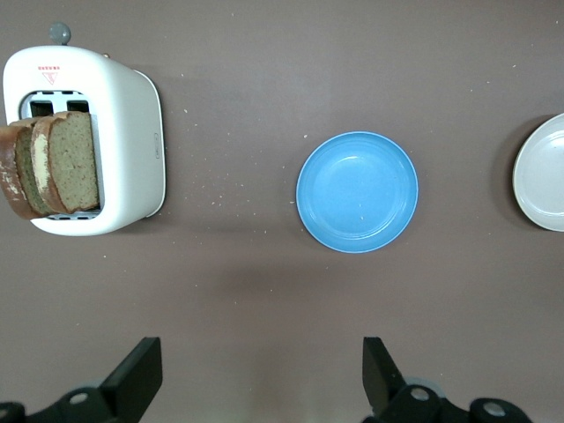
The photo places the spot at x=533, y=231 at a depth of 0.592m.
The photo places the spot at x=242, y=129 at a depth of 0.553m.
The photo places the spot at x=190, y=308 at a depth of 0.612m.
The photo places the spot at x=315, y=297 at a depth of 0.611m.
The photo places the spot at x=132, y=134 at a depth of 0.433m.
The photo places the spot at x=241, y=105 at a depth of 0.546m.
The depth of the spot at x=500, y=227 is 0.591m.
